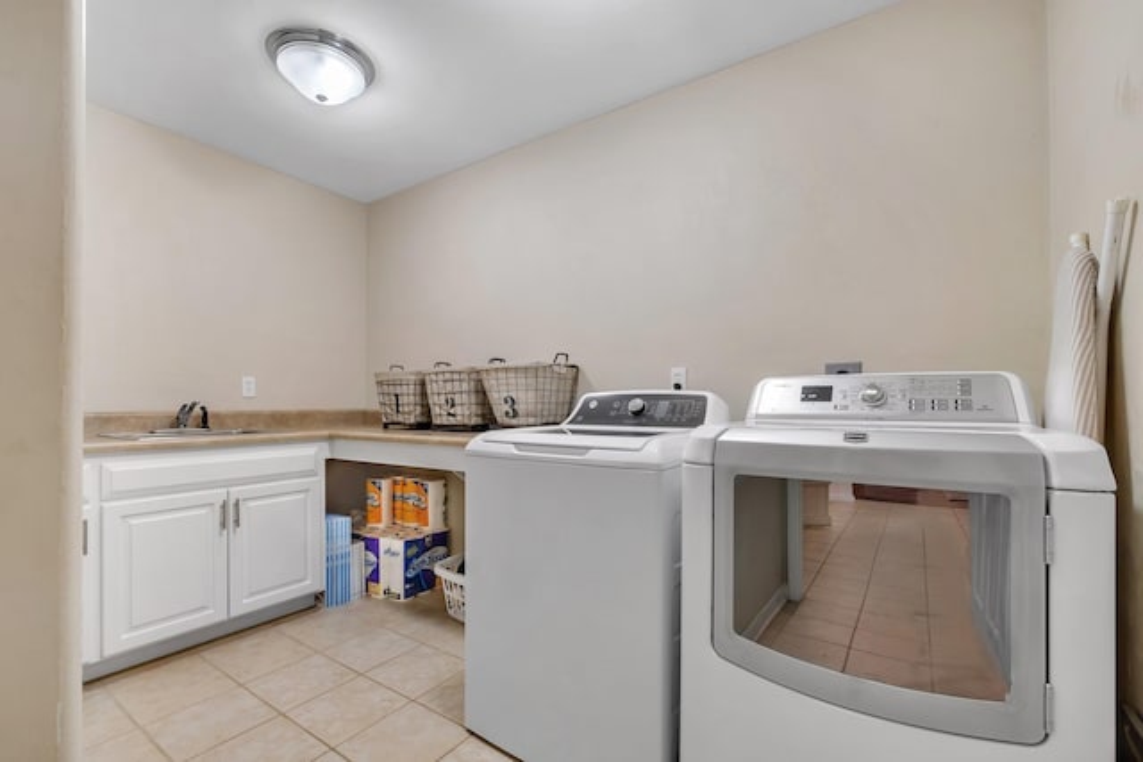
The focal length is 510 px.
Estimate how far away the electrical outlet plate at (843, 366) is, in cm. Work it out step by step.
Edges: (824, 368), (862, 367)
Real span ≈ 12.9 cm
Span in pixels = √((862 − 824)² + (368 − 367)²) = 38 px
Distance = focal length × real span / span in pixels = 510 × 12.9 / 38 = 173.1 cm
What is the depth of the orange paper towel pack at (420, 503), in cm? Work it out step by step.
Edges: (420, 477), (420, 529)
Real span ≈ 28.1 cm
Span in pixels = 529 − 477 = 52 px
Distance = focal length × real span / span in pixels = 510 × 28.1 / 52 = 275.6 cm
